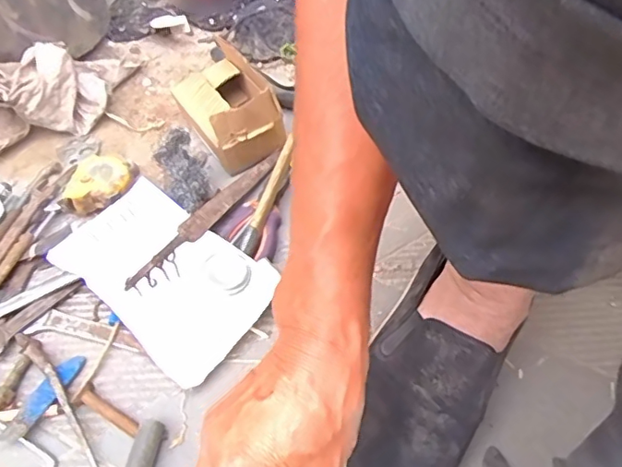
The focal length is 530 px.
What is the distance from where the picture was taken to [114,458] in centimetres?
41.6

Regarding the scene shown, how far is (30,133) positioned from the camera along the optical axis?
624mm

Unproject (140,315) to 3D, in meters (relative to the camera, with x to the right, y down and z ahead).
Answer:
(-0.145, 0.069, 0.454)

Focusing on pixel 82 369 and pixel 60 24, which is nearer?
pixel 82 369

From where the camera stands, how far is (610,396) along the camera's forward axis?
1.440ft

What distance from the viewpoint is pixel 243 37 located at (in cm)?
72.8

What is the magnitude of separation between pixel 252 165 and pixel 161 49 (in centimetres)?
27.8

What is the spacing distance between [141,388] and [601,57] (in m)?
0.43

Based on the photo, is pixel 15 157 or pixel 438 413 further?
pixel 15 157

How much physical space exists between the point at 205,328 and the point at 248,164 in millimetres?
213

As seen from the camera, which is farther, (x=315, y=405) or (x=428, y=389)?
(x=428, y=389)

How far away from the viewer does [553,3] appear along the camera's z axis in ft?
0.34

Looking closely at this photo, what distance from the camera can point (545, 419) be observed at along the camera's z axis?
42.8 cm

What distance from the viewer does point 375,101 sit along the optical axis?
176mm

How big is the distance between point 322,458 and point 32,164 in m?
0.50

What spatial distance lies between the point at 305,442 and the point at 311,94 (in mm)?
177

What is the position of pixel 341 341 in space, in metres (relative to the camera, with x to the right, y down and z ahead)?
(0.016, 0.055, 0.273)

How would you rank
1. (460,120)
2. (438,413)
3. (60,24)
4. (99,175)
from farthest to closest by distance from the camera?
(60,24)
(99,175)
(438,413)
(460,120)

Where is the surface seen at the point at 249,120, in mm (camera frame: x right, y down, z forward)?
(-64, -118, 557)

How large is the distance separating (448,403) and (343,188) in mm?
203

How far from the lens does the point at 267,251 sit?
1.714 feet

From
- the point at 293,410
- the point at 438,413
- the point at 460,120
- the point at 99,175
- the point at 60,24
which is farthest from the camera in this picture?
the point at 60,24

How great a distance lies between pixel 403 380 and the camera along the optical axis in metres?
0.41
